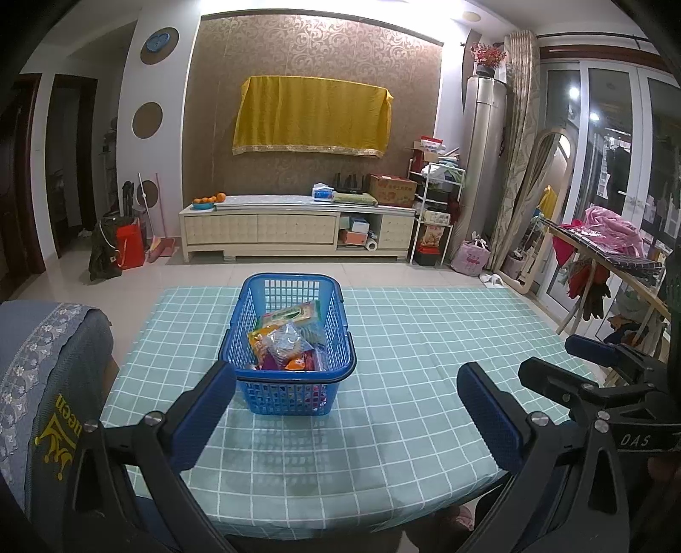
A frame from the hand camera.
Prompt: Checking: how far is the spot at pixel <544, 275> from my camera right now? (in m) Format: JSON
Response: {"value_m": 1.671}

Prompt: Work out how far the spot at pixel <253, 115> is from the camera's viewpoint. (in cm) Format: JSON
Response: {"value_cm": 148.0}

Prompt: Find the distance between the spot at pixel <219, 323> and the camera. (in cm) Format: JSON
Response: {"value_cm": 53.6}

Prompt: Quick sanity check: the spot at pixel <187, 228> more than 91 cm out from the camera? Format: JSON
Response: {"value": true}

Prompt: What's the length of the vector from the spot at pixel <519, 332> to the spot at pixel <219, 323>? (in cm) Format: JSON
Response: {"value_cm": 78.4}

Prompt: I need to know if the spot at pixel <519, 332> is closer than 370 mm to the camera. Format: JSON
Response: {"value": false}

